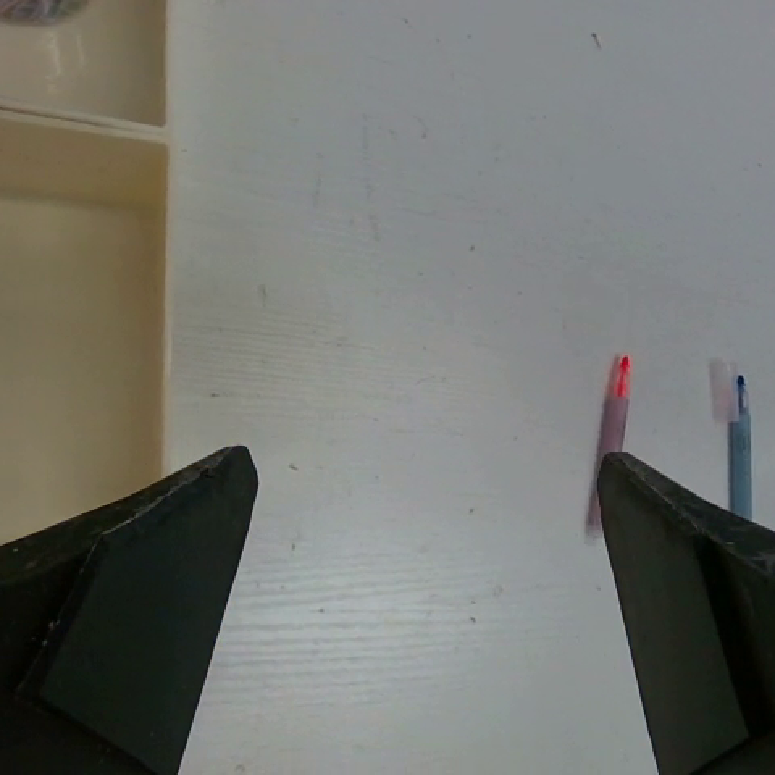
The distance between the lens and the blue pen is 406 mm.
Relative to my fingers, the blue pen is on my right.
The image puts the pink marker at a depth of 368 mm.
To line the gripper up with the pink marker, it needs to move 103 mm to the right.
